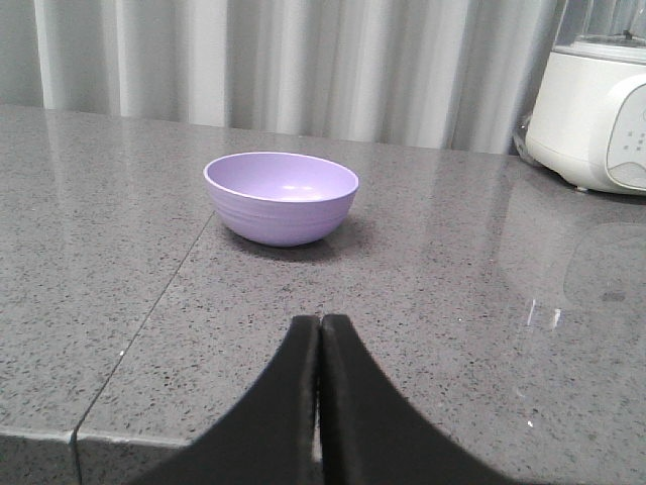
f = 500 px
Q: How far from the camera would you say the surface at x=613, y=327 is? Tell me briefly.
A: Close to 36.7 centimetres.
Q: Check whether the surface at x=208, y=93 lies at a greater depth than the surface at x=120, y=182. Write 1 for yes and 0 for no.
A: 1
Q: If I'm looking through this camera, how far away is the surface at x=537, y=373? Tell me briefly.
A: It's about 31.1 centimetres away.
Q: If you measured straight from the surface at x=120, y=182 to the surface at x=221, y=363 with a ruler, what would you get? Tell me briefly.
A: Close to 32.9 centimetres.
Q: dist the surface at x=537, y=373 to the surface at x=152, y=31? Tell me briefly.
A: That's roughly 74.8 centimetres.
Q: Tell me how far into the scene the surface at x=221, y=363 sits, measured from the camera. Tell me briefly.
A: Roughly 29.3 centimetres.
